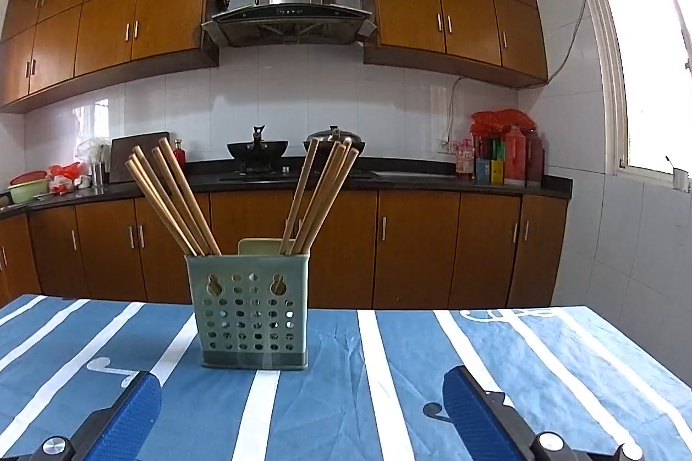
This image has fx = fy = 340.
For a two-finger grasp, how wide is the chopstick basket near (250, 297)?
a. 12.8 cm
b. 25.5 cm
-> a
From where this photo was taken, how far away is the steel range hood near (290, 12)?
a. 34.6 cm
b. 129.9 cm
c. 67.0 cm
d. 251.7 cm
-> b
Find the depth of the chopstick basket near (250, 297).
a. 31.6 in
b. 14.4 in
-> b
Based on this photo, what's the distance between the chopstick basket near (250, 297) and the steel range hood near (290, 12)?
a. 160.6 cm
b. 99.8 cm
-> a
